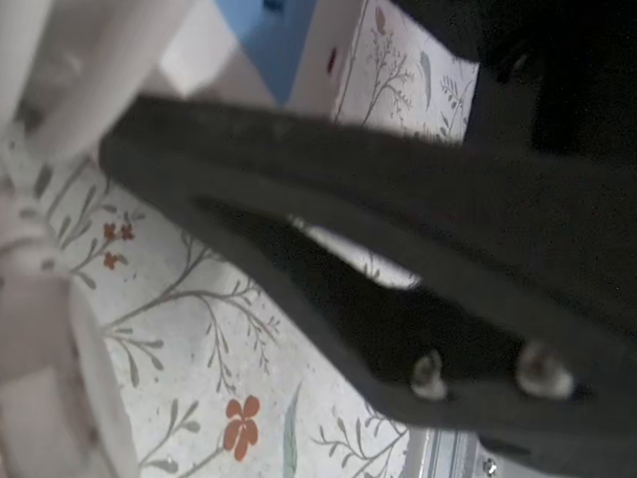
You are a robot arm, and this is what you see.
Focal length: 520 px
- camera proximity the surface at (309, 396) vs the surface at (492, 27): surface at (492, 27)
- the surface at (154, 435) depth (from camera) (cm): 10.6
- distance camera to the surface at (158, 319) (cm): 11.1
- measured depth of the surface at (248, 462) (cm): 13.7
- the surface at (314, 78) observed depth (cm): 10.5
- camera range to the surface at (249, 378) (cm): 14.0
